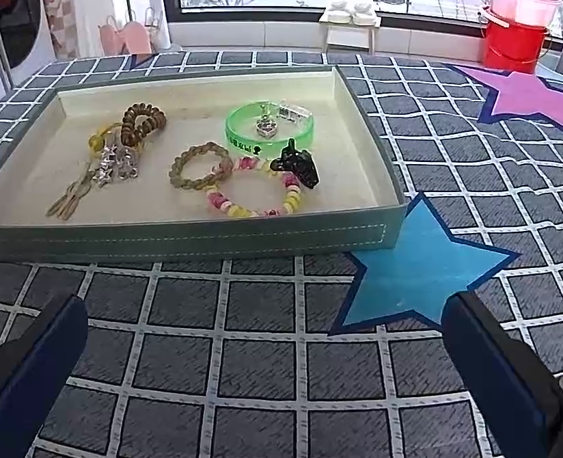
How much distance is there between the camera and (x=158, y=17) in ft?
5.896

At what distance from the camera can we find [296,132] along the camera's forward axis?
1.122 feet

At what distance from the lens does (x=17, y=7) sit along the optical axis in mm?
1296

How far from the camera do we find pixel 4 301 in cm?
22.2

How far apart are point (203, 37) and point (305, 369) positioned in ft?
6.860

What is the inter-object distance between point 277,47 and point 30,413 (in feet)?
6.939

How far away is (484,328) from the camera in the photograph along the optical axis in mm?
87

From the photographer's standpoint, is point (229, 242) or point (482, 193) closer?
point (229, 242)

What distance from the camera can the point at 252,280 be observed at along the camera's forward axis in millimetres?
243

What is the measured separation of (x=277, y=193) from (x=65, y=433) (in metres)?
0.203

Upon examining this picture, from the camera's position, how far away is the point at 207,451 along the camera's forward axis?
0.169 metres

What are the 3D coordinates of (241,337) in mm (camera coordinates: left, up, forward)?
(20, -57, 215)

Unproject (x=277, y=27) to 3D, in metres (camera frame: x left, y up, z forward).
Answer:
(0.012, 0.986, 1.895)

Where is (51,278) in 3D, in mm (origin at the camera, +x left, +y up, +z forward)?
(144, -35, 237)

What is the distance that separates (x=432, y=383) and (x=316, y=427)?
62mm

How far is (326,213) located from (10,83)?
53.73 inches

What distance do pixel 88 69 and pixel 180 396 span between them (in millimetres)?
454

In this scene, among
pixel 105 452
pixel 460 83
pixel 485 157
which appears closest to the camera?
pixel 105 452

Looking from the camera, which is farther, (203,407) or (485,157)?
(485,157)

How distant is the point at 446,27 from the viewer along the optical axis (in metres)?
1.777

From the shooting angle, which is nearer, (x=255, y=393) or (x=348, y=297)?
(x=255, y=393)

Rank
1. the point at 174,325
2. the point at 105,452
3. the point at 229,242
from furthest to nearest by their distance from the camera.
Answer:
the point at 229,242 → the point at 174,325 → the point at 105,452

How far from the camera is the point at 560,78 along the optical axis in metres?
1.570
